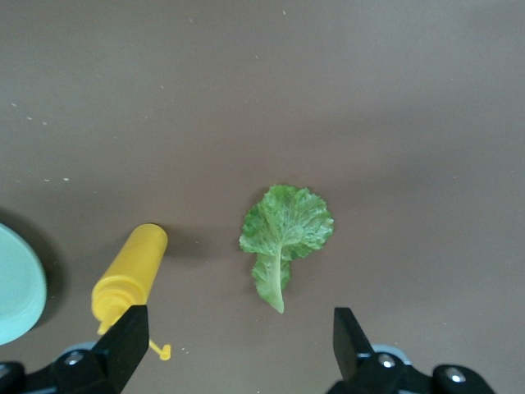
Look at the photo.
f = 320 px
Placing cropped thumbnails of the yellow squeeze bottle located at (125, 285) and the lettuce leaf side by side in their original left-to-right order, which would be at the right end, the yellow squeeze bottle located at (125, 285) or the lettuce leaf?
the lettuce leaf
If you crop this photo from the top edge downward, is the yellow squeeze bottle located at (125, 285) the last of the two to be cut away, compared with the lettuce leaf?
yes
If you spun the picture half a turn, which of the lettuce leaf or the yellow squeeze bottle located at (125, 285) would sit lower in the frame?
the lettuce leaf
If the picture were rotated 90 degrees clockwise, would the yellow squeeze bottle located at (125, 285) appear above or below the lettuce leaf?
above
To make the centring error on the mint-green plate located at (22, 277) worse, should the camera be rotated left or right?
right
